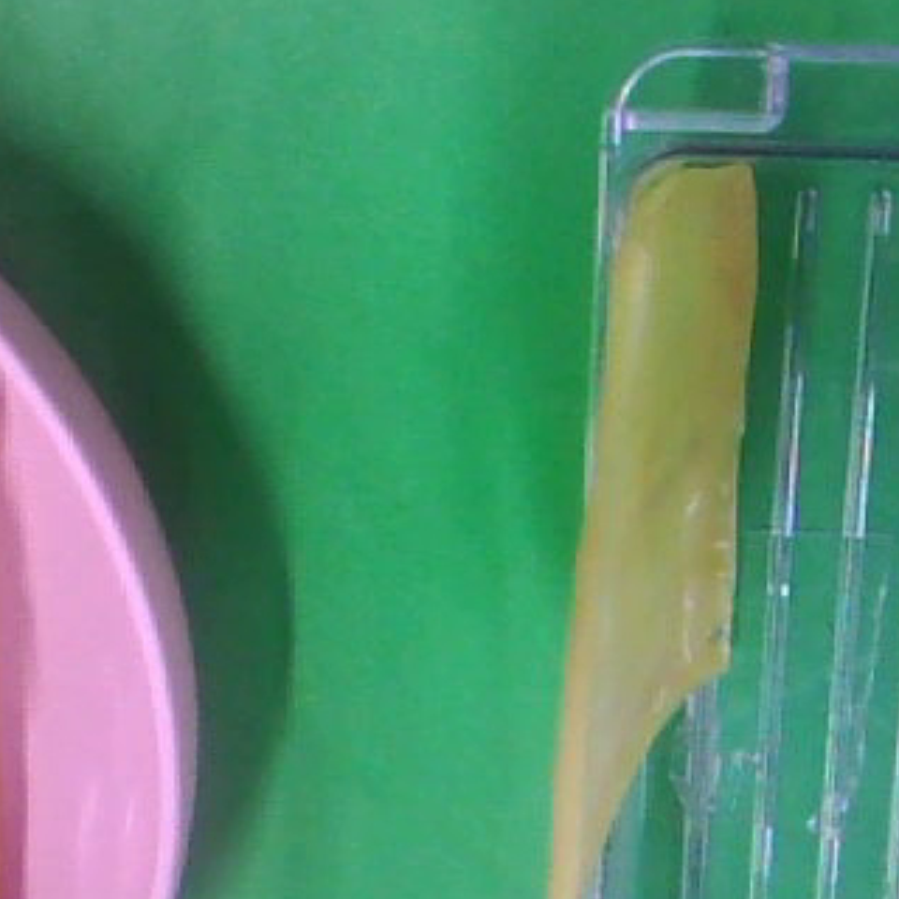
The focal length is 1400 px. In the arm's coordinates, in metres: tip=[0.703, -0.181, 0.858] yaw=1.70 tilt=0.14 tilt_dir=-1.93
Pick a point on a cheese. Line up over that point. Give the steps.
Cheese: at (655, 501)
Where the gripper would land: (558, 352)
Offset right in the image ≈ 0.016 m
Offset up in the image ≈ -0.007 m
Image right, in the arm's axes = (cos(yaw), sin(yaw)) = (cos(1.70), sin(1.70)) = (-0.129, 0.992)
Image up, in the arm's axes = (-sin(yaw), cos(yaw)) = (-0.992, -0.129)
Move = offset right × image right + offset up × image up = 0.016 × (-0.129, 0.992) + (-0.007) × (-0.992, -0.129) = (0.005, 0.017) m
Target = tip + move = (0.703, -0.181) + (0.005, 0.017) = (0.708, -0.164) m
Distance to move = √(0.005² + 0.017²) = 0.018 m
Lined up already (within 0.02 m)? 0.018 < 0.02, so yes
